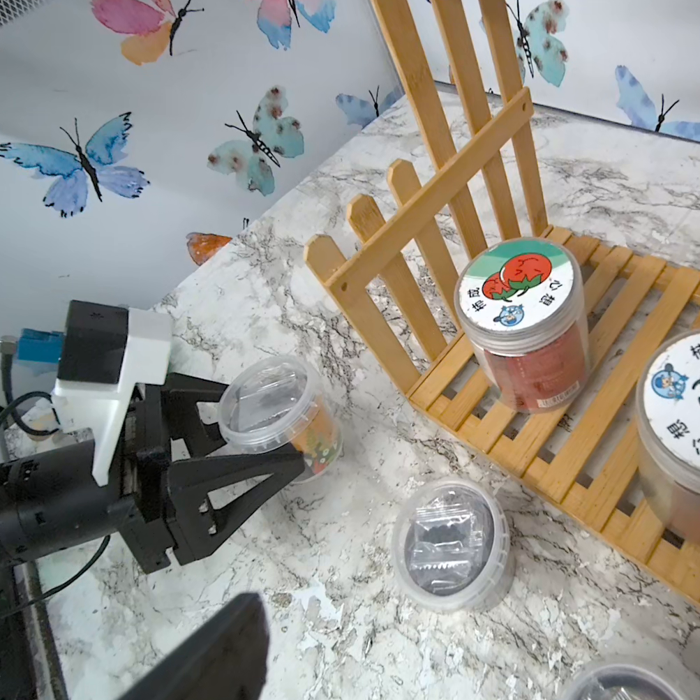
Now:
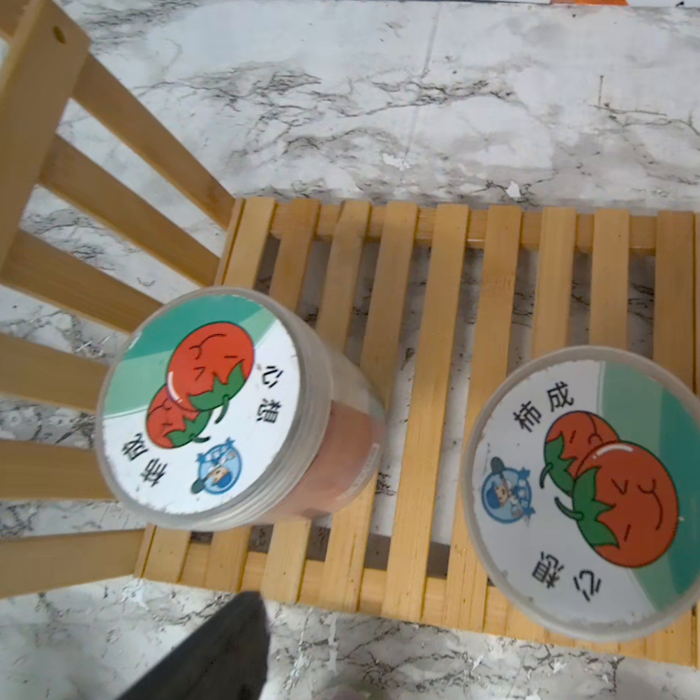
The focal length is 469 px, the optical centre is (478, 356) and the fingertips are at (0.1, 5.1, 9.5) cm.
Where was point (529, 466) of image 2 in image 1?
[689, 375]
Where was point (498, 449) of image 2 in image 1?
[673, 360]
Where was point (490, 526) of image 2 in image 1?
[651, 395]
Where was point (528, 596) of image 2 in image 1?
[659, 437]
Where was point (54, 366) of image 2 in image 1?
[441, 255]
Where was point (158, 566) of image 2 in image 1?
[420, 396]
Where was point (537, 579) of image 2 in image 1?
[669, 431]
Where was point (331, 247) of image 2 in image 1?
[594, 270]
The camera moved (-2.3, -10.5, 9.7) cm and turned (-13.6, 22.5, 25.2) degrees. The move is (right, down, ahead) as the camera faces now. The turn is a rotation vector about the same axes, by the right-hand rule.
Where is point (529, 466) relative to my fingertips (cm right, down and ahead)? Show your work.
In image 1: (689, 375)
Lens distortion: small
Without the rotation = (689, 375) rotated by (13.6, -22.5, -25.2) degrees = (465, 219)
Parallax in y = 219 - 466 = -247 px
Pixels from centre = 219 - 356 = -137 px
Depth = (focal length * move down - pixels from centre * move ahead) / parallax = (469 * (-10.5) - (-137) * 9.7) / (-247) = (-4924.5 - (-1328.9)) / (-247) = -3595.6 / (-247) = 14.6 cm
Right of the camera ≈ 1.6 cm
Down from the camera ≈ 3.2 cm
Offset = (right, down, depth) - fingertips = (1.6, 3.2, 14.6) - (0.1, 5.1, 9.5) = (1.5, -1.9, 5.1) cm
Between the fingers? no
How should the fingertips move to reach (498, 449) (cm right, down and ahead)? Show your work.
In image 1: (673, 360)
Lens distortion: small
Without the rotation = (673, 360) rotated by (13.6, -22.5, -25.2) degrees = (447, 211)
Parallax in y = 211 - 449 = -238 px
Pixels from centre = 211 - 356 = -145 px
Depth = (focal length * move down - pixels from centre * move ahead) / parallax = (469 * (-10.5) - (-145) * 9.7) / (-238) = (-4924.5 - (-1406.5)) / (-238) = -3518 / (-238) = 14.8 cm
Right of the camera ≈ 0.6 cm
Down from the camera ≈ 2.7 cm
Offset = (right, down, depth) - fingertips = (0.6, 2.7, 14.8) - (0.1, 5.1, 9.5) = (0.5, -2.4, 5.3) cm
Between the fingers? no
